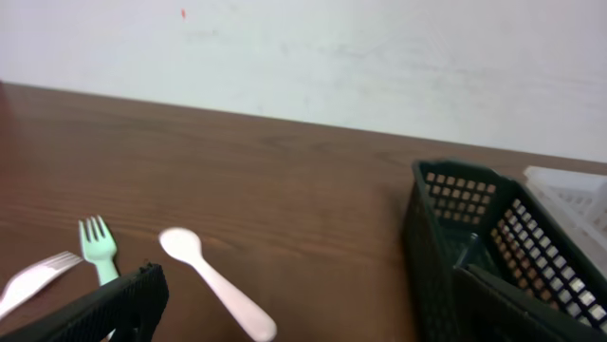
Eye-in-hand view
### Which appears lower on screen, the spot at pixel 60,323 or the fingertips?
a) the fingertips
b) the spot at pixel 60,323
b) the spot at pixel 60,323

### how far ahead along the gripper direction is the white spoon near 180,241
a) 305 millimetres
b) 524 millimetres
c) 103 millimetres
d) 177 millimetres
d) 177 millimetres

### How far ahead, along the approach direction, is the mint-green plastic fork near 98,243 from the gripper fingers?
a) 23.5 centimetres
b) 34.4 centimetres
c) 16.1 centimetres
c) 16.1 centimetres

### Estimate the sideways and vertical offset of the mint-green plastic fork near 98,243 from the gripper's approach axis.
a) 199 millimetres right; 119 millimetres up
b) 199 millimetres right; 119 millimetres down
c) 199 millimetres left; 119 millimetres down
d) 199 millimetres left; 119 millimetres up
c) 199 millimetres left; 119 millimetres down

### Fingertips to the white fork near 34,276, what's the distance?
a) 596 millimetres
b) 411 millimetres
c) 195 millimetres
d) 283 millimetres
d) 283 millimetres

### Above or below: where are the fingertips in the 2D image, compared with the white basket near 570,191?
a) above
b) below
b) below

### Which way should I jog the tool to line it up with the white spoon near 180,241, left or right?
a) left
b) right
a) left

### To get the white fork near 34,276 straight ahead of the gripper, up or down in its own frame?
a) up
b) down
b) down

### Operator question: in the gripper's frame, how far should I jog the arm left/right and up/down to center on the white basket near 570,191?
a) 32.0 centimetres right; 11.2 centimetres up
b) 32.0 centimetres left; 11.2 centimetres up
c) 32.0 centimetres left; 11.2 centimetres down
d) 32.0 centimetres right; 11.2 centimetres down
d) 32.0 centimetres right; 11.2 centimetres down

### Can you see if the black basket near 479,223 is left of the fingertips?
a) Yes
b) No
b) No

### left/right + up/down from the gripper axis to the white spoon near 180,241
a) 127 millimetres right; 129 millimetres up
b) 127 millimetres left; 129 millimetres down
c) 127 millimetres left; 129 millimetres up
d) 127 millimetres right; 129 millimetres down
b) 127 millimetres left; 129 millimetres down

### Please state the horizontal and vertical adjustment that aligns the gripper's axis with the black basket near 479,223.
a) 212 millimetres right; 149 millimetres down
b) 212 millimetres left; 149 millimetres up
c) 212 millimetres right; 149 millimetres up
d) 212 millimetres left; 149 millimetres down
a) 212 millimetres right; 149 millimetres down

